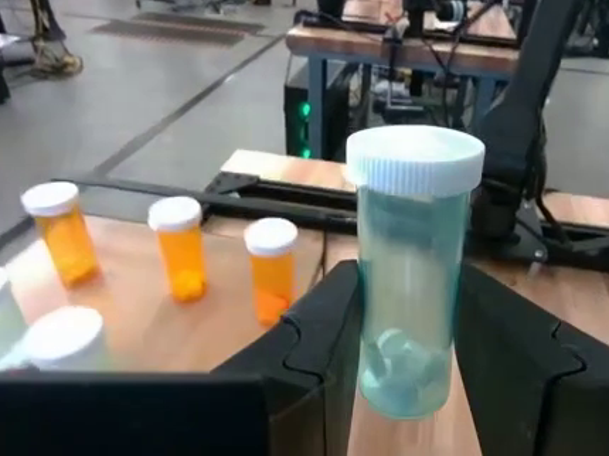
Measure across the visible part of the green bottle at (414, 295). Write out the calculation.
True size ≈ 6.5 cm
Opposite edges: (414, 125), (414, 418)
Apparent size = 418 − 125 = 293 px
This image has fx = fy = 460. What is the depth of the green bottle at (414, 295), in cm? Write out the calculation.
Distance from the camera = focal length × true size / apparent size = 460 × 6.5 / 293 = 10.2 cm
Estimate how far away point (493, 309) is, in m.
0.080
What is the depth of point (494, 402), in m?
0.078
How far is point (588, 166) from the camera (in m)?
2.700
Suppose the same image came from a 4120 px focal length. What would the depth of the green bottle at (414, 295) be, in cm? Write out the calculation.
Distance from the camera = focal length × true size / apparent size = 4120 × 6.5 / 293 = 91.4 cm
